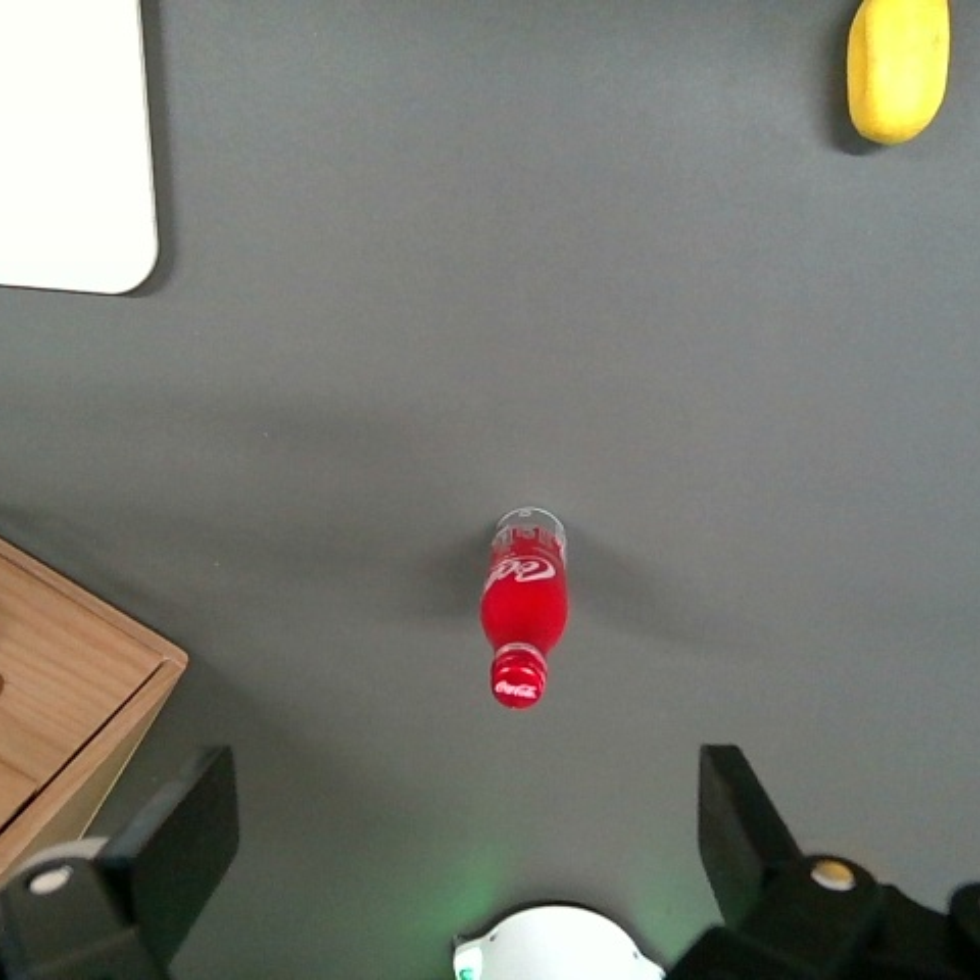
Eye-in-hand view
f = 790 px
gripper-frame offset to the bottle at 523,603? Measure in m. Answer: right by 0.017 / down by 0.046 / forward by 0.282
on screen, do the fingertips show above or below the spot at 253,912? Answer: above
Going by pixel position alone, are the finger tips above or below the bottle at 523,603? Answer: below
